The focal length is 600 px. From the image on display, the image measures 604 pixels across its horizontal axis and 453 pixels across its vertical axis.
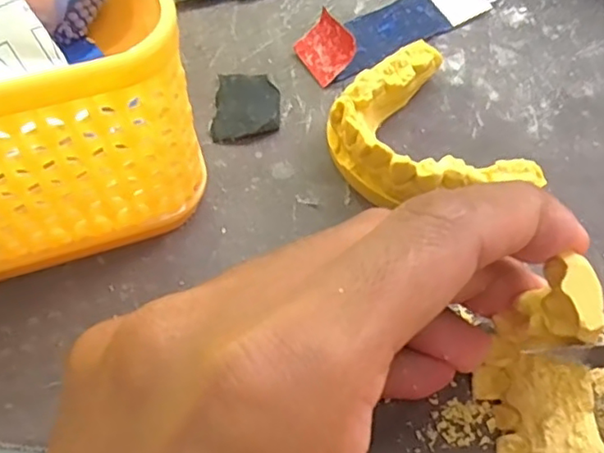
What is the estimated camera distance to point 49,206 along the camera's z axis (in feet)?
0.47

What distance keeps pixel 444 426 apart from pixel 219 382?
8.1 cm

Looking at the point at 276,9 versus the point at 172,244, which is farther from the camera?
the point at 276,9

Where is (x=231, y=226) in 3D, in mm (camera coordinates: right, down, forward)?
(-20, 0, 172)

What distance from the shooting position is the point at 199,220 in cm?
17.3

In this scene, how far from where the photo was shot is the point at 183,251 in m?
0.17

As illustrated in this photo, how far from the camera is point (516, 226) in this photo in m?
0.11

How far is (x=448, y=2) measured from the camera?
0.22 metres

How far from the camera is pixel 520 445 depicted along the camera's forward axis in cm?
13.7

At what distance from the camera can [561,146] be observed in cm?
19.1

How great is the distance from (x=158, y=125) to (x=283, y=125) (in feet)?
0.20

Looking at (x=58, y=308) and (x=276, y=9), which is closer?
(x=58, y=308)

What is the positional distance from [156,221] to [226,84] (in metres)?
0.06

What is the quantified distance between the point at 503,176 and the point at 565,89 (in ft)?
0.19

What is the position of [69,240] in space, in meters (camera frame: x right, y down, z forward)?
(-0.060, 0.004, 0.156)

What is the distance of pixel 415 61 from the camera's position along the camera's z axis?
189 millimetres

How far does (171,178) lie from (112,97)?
1.33 inches

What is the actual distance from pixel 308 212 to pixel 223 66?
0.215 ft

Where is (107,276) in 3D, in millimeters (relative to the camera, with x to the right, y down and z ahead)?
(-53, 14, 163)

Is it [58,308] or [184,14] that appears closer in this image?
[58,308]

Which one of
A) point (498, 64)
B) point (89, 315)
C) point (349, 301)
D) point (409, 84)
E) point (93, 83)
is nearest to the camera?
point (349, 301)

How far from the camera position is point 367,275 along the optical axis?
3.70 inches

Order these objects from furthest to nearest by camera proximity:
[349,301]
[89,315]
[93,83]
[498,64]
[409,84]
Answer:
[498,64], [409,84], [89,315], [93,83], [349,301]
